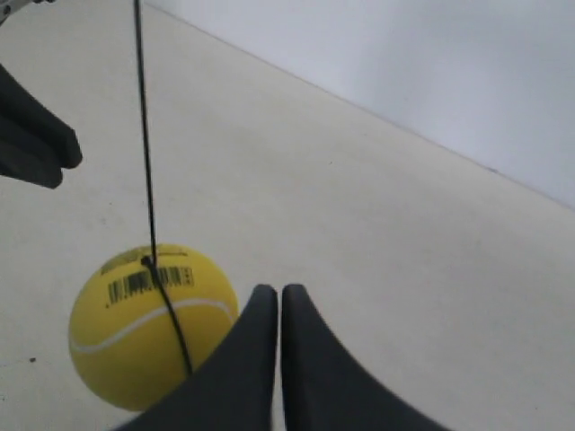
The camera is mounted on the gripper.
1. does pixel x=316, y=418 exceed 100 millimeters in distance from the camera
no
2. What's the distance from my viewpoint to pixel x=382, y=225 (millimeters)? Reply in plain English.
The camera is separated from pixel x=382, y=225 by 442 millimeters.
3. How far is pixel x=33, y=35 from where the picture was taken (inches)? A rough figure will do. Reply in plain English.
The distance from the camera to pixel x=33, y=35 is 28 inches.
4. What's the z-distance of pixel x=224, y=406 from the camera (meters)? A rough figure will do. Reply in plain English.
Pixel x=224, y=406 has a depth from the camera of 0.06 meters.
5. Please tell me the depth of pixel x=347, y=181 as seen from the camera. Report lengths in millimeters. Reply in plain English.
The z-distance from the camera to pixel x=347, y=181 is 494 millimeters.
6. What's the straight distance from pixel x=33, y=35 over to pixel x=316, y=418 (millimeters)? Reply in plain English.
The Euclidean distance from pixel x=33, y=35 to pixel x=316, y=418 measures 813 millimeters.
